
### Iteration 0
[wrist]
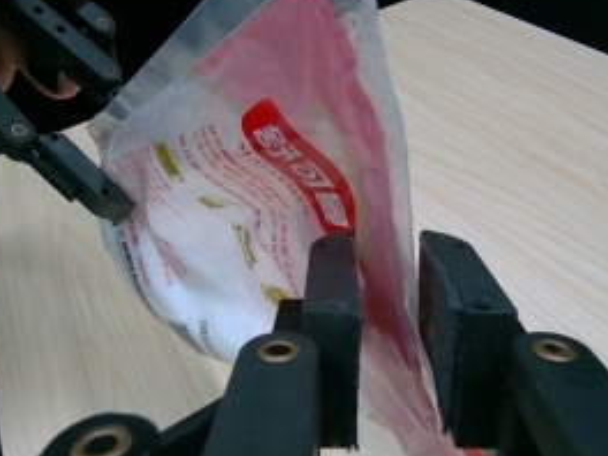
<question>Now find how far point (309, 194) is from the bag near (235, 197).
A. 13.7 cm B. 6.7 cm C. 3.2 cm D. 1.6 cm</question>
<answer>C.</answer>
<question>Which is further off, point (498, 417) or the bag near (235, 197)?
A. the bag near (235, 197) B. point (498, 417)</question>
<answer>A.</answer>
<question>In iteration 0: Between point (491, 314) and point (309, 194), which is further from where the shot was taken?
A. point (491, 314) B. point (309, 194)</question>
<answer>B.</answer>

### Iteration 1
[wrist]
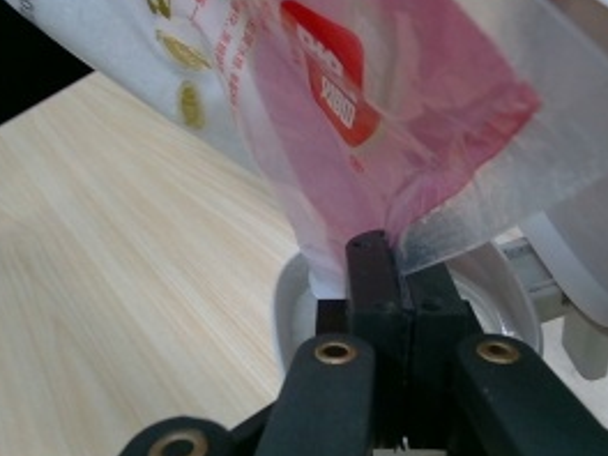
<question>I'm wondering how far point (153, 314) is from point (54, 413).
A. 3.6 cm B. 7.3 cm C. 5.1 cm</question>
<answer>B.</answer>
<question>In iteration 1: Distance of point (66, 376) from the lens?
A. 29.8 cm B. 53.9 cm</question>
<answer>A.</answer>
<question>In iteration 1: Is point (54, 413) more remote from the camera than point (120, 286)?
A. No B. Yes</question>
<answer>A.</answer>

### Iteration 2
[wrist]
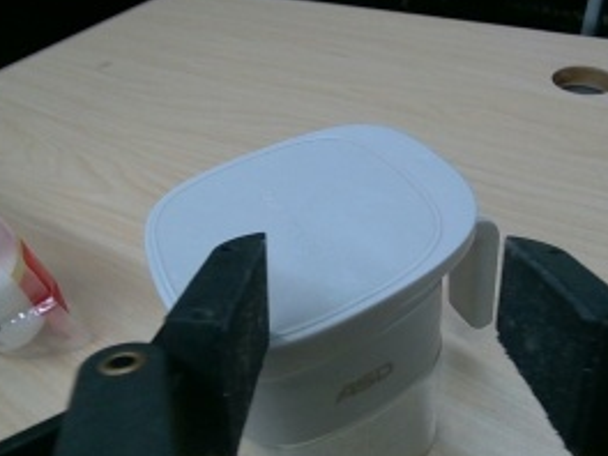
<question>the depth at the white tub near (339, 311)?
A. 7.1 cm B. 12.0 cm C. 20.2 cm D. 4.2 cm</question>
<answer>B.</answer>
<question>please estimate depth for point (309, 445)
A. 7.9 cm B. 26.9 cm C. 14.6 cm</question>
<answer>C.</answer>
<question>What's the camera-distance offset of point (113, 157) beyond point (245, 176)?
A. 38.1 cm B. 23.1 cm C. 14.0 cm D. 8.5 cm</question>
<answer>B.</answer>
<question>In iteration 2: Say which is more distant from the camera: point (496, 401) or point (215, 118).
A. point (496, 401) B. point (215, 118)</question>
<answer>B.</answer>
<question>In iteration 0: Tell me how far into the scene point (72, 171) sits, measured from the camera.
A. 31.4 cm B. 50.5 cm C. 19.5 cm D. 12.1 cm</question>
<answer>C.</answer>
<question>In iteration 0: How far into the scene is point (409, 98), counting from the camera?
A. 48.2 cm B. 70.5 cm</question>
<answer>A.</answer>
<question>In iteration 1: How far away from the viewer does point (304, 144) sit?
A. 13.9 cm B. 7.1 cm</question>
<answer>A.</answer>
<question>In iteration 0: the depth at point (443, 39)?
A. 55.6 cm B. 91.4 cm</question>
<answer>A.</answer>
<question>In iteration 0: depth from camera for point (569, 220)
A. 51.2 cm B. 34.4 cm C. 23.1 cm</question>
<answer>B.</answer>
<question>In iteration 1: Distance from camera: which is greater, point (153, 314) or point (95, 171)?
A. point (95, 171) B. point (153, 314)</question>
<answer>A.</answer>
